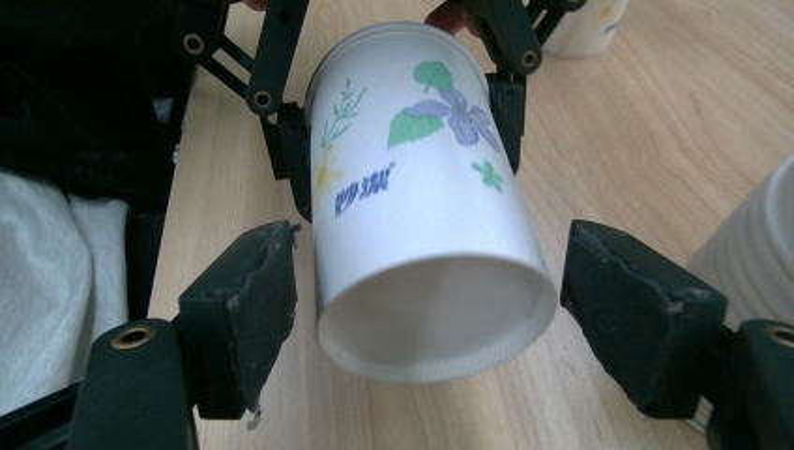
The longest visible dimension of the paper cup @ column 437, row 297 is 10.1 centimeters.
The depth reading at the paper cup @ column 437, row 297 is 7.9 centimeters.
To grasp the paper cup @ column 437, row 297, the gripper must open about 4.4 centimeters.
